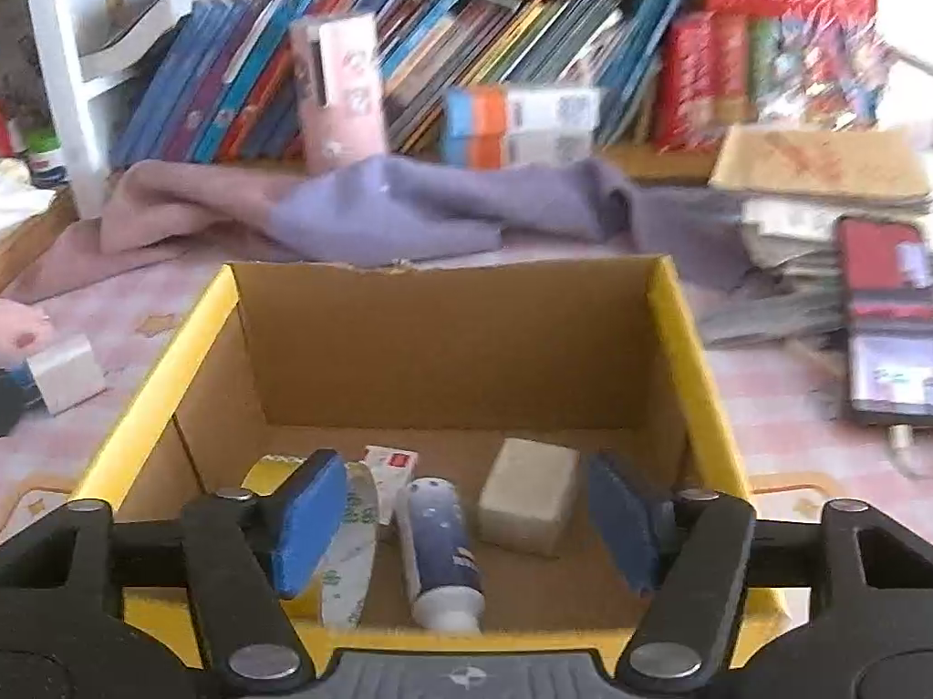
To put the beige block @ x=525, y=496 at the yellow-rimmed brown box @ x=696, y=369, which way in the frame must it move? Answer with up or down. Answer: up
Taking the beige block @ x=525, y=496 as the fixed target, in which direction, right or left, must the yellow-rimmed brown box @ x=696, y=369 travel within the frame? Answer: left
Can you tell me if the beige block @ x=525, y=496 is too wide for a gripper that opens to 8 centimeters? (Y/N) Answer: N
